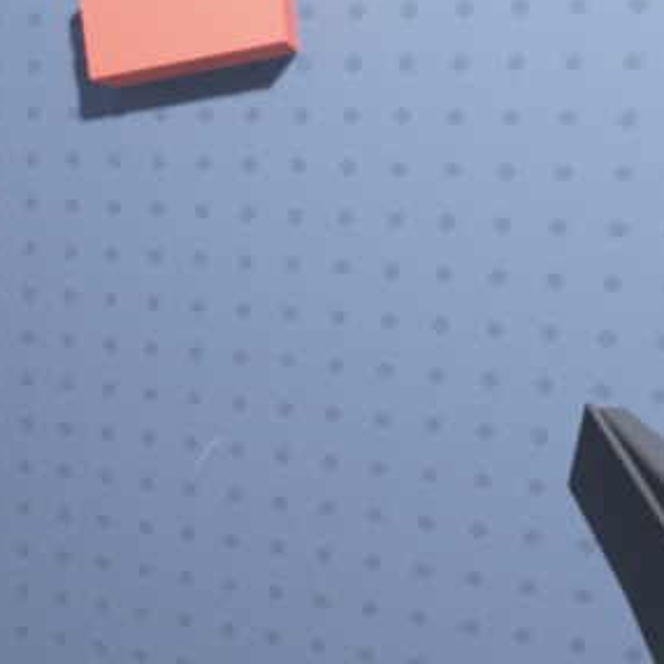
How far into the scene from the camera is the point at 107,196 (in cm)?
37.2

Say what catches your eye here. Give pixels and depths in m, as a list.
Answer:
- block [189,10]: 0.333 m

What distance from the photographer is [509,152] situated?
34.3 cm

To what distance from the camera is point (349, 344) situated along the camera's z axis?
1.188 feet

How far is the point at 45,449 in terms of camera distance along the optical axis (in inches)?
15.39

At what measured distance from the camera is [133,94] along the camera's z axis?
0.365 metres

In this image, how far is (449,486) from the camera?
36.2 cm

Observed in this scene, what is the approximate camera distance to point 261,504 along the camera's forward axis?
1.235ft

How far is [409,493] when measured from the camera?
36.5 centimetres
